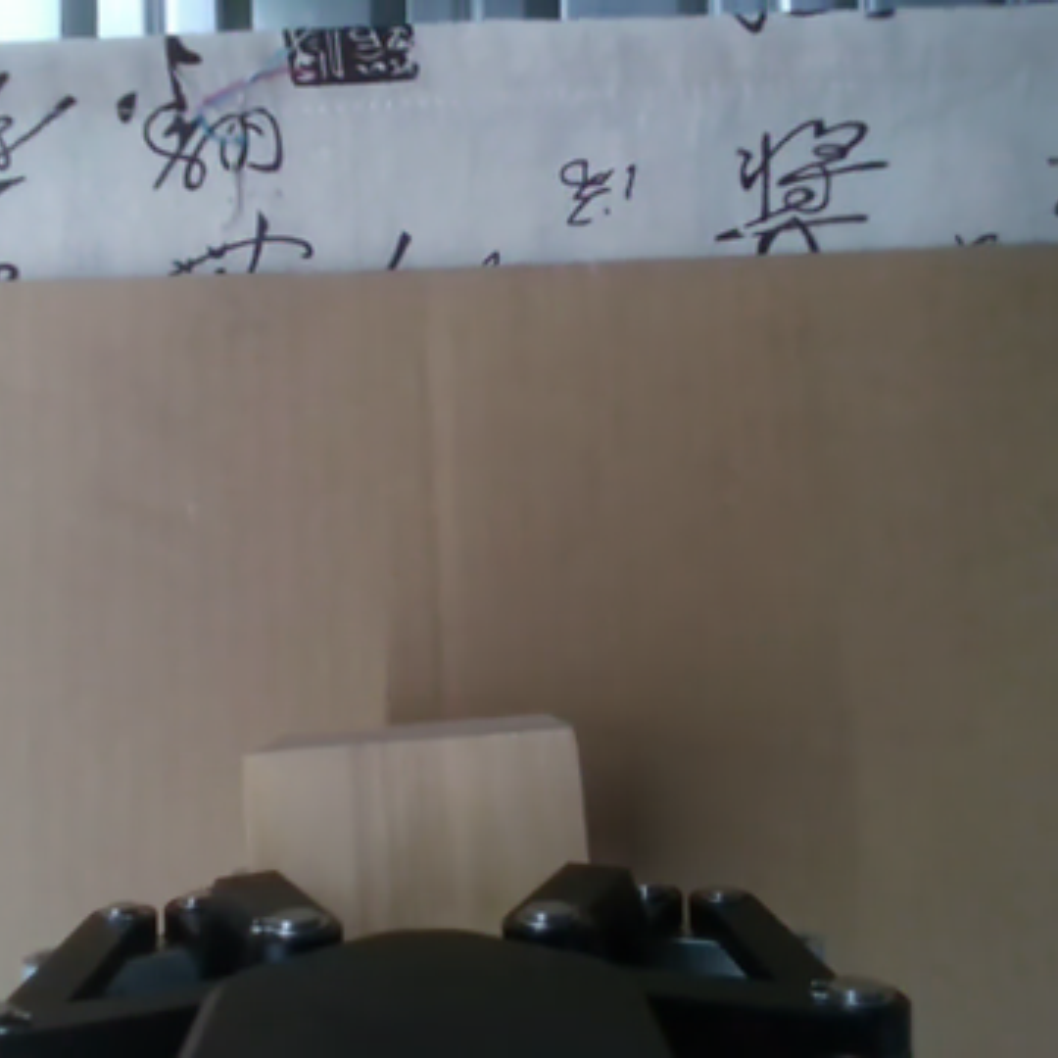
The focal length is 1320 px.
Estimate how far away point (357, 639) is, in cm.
31.6
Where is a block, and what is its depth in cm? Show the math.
Location: (412, 800)
Edges: (246, 841), (583, 818)
Span in the image = sqrt((583 - 246)^2 + (841 - 818)^2) = 338 px
Real span: about 4.8 cm
Distance from the camera = focal length * real span / span in the image = 1320 * 4.8 / 338 = 18.7 cm
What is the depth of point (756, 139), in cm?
33.5
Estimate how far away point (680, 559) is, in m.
0.32
